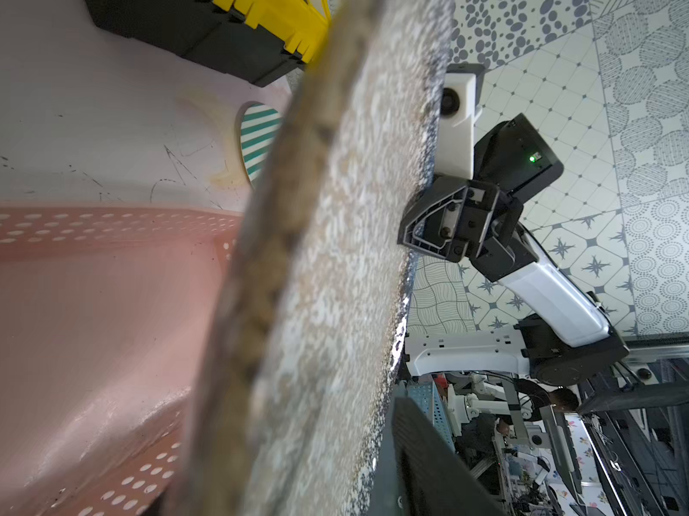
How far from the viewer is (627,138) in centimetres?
61.6

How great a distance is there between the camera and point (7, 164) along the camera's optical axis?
0.693 ft

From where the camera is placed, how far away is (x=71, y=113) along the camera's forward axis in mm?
260

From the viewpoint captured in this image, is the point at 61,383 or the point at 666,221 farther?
the point at 666,221

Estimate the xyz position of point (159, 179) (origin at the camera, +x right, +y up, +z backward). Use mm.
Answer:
(-222, 88, -330)

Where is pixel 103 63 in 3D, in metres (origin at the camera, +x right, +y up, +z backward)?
(-0.269, 0.203, -0.298)

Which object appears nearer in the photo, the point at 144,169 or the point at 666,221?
the point at 144,169

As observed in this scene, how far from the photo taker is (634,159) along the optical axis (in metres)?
0.623

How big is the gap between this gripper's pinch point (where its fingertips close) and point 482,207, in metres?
0.228

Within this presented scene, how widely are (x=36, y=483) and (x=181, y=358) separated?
0.130m

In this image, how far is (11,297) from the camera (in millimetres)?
198

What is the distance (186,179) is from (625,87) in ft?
2.633

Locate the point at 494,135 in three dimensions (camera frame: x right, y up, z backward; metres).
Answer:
(0.151, 0.117, -0.305)

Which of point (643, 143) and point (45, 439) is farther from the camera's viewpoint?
point (643, 143)

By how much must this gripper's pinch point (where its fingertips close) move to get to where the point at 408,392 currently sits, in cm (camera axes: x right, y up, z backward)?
(20.7, -35.0, -85.1)

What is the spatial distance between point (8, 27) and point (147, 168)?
0.146 metres

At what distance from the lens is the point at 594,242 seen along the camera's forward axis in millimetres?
696

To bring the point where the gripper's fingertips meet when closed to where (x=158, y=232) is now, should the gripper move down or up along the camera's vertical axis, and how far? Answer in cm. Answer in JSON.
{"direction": "up", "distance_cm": 7.3}

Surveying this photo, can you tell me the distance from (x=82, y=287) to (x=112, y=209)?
8.9 centimetres

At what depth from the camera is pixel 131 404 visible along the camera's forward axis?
0.838ft

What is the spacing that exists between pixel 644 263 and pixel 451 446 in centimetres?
72.4

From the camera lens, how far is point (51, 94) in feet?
0.814

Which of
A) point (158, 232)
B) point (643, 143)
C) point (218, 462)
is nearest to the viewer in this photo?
point (218, 462)

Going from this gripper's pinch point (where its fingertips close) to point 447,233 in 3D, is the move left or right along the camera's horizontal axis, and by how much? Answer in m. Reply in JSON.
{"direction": "right", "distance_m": 0.094}

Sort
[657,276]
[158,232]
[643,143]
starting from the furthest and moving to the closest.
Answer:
[657,276]
[643,143]
[158,232]

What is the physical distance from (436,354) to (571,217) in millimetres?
444

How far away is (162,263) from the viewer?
310mm
